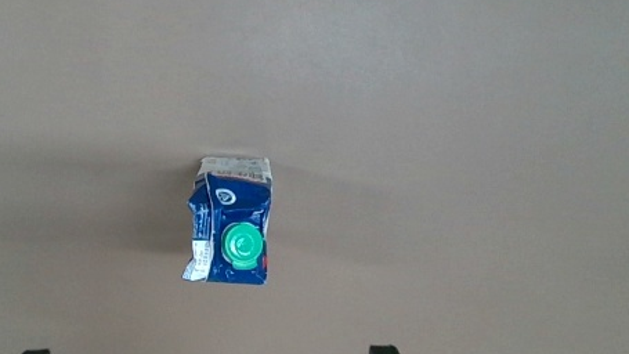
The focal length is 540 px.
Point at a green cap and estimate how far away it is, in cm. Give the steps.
Location: (241, 238)
Edges: (242, 223), (242, 270)
Apparent size = 270 - 223 = 47 px
True size ≈ 3.6 cm
Distance = focal length × true size / apparent size = 540 × 3.6 / 47 = 41.4 cm
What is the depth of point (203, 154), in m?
0.606
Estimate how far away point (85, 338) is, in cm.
63.5
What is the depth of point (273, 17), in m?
0.585
